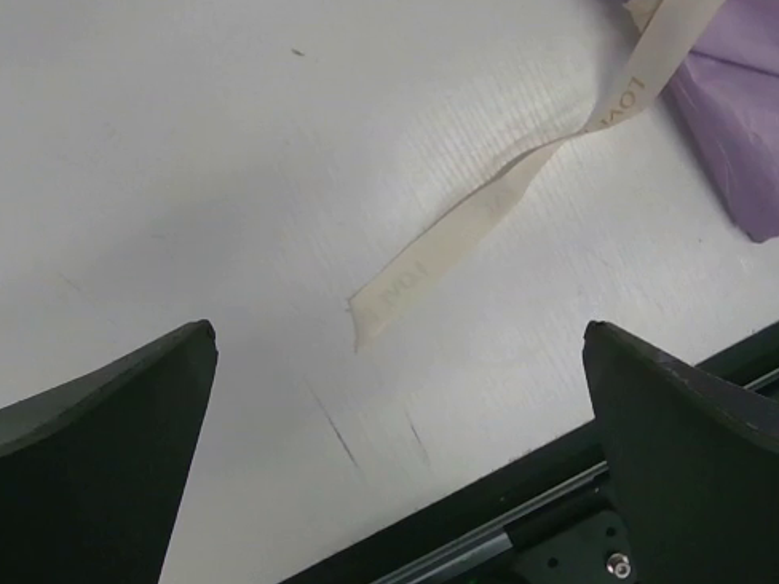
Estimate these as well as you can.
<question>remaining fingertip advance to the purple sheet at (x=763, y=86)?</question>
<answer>194 millimetres.</answer>
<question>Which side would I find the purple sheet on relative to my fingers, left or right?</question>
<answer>Right.</answer>
